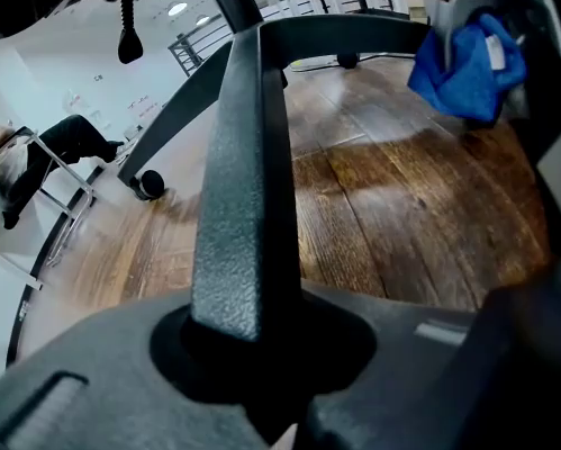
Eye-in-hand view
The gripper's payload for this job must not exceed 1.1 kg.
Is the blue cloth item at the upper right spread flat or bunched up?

The blue cloth item is bunched up.

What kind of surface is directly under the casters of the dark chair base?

A brown wood-look floor

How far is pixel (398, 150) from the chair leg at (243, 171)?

The direct distance between pixel (398, 150) and the chair leg at (243, 171) works out to 7.6 inches.

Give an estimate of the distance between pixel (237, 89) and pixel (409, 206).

As the crow flies, pixel (237, 89) to pixel (409, 206) is 6.6 inches.

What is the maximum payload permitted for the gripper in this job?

1.1 kg

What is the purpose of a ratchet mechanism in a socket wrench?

It allows the handle to drive the fastener in one direction and swing back freely in the other.

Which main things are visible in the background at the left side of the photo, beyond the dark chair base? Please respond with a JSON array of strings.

["person", "light-framed chair", "white wall"]

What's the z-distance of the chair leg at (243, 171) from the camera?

The chair leg at (243, 171) lies at roughly 2.8 inches from the camera.

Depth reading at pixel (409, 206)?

In this image, the depth of pixel (409, 206) is roughly 5.4 inches.

